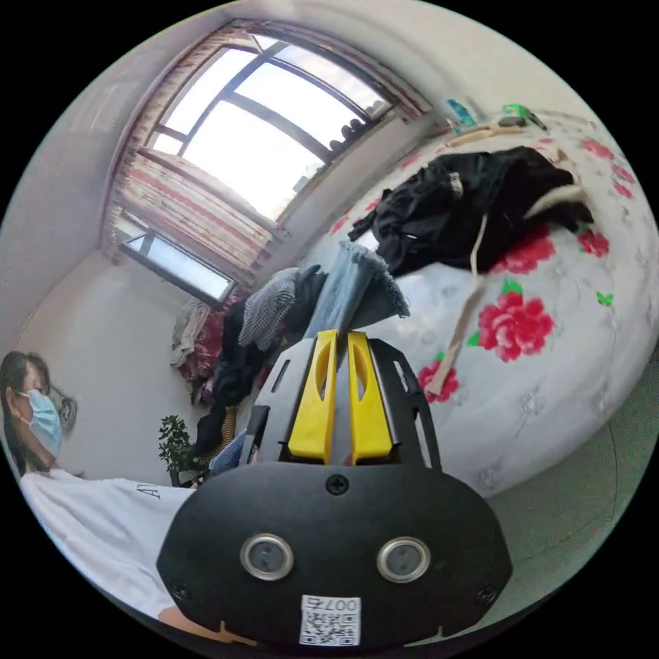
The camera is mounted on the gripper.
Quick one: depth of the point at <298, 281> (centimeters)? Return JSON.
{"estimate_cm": 86}

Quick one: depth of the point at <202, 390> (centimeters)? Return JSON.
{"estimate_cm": 172}

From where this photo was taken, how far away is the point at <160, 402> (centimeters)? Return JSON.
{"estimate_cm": 154}

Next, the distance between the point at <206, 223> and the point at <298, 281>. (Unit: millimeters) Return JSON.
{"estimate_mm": 1951}

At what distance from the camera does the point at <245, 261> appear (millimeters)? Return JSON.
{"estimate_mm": 2149}

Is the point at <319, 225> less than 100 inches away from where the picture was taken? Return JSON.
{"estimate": true}

